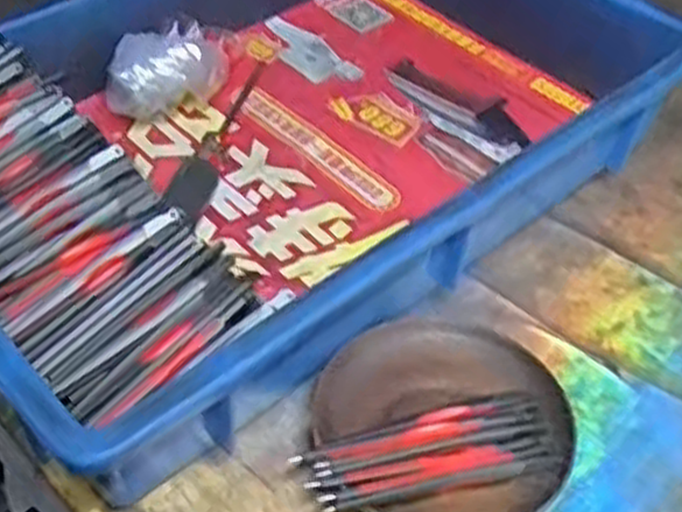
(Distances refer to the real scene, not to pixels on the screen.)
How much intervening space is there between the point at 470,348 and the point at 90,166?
20.9 cm

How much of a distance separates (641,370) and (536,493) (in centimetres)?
9.8

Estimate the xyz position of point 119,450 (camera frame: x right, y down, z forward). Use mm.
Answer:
(-81, 71, 320)

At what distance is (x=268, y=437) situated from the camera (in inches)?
16.11

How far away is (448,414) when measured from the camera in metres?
0.400

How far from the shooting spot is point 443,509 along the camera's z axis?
38.1cm

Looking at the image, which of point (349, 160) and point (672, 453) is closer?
point (672, 453)

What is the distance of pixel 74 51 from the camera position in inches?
19.90

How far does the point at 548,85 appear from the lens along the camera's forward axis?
1.972 ft

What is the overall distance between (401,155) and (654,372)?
19.2 cm

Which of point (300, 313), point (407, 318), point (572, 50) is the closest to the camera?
point (300, 313)

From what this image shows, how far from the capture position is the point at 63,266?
41.2 centimetres

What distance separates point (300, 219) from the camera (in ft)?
1.638

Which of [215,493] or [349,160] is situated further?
[349,160]

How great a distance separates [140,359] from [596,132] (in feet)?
0.865

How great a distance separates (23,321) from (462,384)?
0.685 ft

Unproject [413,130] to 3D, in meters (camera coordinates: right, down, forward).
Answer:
(0.045, -0.079, 0.559)

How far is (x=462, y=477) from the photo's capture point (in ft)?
1.273

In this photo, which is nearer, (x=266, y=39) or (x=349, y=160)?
(x=349, y=160)

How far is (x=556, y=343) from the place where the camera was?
456mm

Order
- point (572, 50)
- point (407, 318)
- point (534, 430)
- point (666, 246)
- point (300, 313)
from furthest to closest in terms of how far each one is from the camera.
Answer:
point (572, 50), point (666, 246), point (407, 318), point (534, 430), point (300, 313)

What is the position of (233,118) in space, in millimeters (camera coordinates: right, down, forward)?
(-68, -87, 557)
